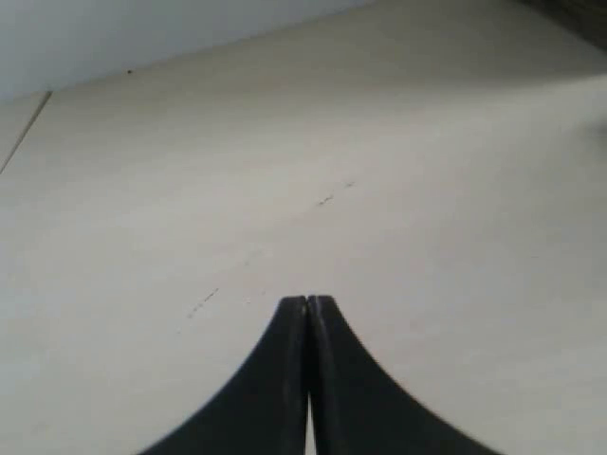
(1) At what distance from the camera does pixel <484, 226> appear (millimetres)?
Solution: 316 millimetres
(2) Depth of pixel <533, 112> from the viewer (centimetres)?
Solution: 38.9 centimetres
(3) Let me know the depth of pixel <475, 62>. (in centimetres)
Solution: 46.6 centimetres
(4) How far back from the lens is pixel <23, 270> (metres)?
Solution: 0.395 metres
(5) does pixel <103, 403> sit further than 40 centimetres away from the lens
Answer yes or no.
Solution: No
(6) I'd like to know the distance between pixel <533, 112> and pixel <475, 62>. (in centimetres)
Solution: 10.2 centimetres
